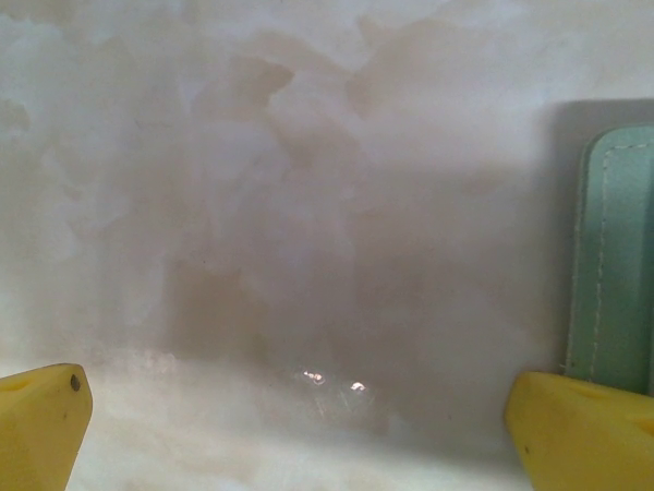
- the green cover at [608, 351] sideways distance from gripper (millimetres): 62 right
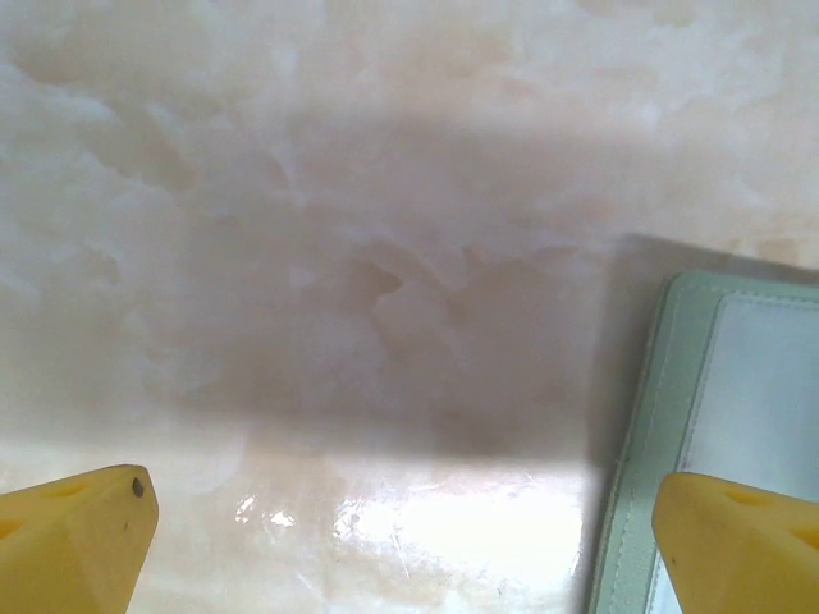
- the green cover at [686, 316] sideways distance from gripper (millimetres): 68 right
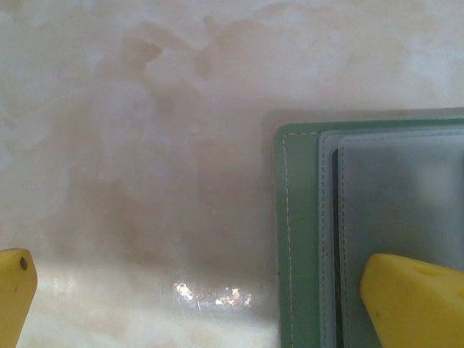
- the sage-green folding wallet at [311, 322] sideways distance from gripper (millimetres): 35 right
